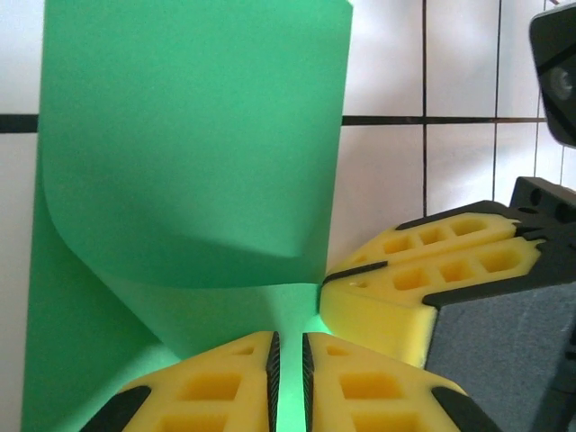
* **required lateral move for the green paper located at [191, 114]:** left
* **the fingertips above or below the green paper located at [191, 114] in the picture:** below
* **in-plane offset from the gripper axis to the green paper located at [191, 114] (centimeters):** left by 2.8, then up by 5.4
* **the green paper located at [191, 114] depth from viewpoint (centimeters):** 9.8
